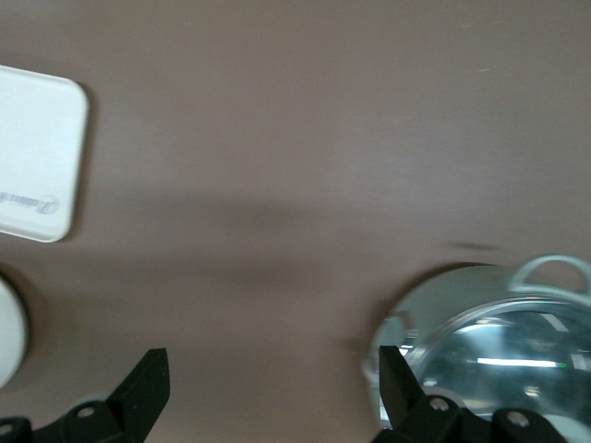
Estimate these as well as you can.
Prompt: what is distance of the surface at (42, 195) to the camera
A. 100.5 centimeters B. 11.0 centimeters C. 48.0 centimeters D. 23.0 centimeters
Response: C.

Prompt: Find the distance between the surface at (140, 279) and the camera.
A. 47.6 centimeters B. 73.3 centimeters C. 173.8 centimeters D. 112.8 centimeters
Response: A.

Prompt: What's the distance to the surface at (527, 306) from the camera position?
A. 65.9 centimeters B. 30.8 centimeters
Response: B.

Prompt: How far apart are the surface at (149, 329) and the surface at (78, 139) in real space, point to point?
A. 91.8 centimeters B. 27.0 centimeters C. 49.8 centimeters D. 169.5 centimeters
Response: B.

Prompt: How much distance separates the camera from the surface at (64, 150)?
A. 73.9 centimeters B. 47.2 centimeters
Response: B.

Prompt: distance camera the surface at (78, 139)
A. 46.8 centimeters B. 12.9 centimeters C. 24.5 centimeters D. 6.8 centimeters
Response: A.

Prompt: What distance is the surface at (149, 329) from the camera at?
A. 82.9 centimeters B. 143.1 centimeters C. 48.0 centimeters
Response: C.

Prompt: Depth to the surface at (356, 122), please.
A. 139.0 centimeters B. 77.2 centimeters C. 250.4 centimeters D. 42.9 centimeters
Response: D.

